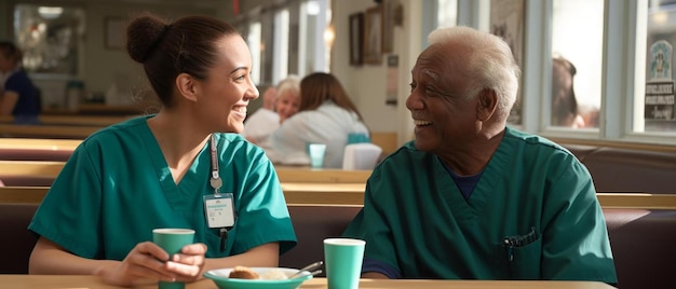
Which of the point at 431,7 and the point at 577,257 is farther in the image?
the point at 431,7

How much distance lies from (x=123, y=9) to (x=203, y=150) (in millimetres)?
15934

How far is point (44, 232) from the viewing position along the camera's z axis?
1979mm

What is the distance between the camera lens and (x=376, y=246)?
6.93ft

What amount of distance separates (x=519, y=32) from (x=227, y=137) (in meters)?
4.43

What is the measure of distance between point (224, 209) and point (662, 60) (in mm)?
3202

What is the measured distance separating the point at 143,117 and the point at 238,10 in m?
13.0

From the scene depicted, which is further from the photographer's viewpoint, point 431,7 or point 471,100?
point 431,7

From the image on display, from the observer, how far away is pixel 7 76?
8.88 metres

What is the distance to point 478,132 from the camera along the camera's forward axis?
7.33ft

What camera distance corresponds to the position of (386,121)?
28.3ft

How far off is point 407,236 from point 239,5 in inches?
526

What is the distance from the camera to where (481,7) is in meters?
7.42

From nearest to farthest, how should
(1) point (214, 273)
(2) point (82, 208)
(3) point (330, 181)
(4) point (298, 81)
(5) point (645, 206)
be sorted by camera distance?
(1) point (214, 273) → (2) point (82, 208) → (5) point (645, 206) → (3) point (330, 181) → (4) point (298, 81)

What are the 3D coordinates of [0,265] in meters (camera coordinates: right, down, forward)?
(-0.72, 0.26, 2.13)

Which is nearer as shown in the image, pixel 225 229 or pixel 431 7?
pixel 225 229

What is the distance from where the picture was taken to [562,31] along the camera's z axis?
237 inches

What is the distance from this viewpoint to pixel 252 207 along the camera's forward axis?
2098 millimetres

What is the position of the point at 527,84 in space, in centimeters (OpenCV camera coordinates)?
(119, -38, 628)

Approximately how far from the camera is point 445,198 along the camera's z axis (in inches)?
85.6

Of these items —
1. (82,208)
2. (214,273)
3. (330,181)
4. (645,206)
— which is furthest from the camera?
(330,181)

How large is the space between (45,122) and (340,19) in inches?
119

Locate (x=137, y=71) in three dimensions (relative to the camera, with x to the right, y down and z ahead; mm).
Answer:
(-474, -172, 2359)
